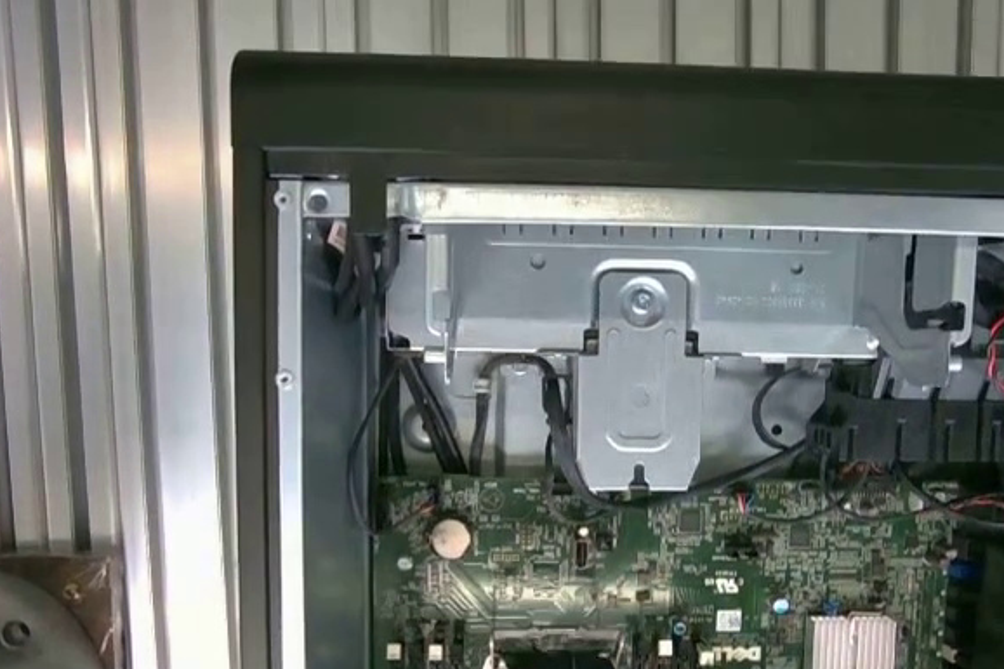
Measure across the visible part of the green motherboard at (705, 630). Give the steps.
Real size: about 30.3 cm
Endpoints: (373, 626), (941, 633)
Apparent size = sqrt((941 - 373)^2 + (633 - 626)^2) = 568 px
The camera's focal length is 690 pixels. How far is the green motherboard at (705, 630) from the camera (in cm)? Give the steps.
Distance = focal length * real size / apparent size = 690 * 30.3 / 568 = 36.8 cm
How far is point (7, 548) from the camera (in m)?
0.37
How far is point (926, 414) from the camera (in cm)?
27.9
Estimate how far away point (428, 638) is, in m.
0.36
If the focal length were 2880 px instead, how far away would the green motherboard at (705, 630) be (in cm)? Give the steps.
Distance = focal length * real size / apparent size = 2880 * 30.3 / 568 = 153.6 cm
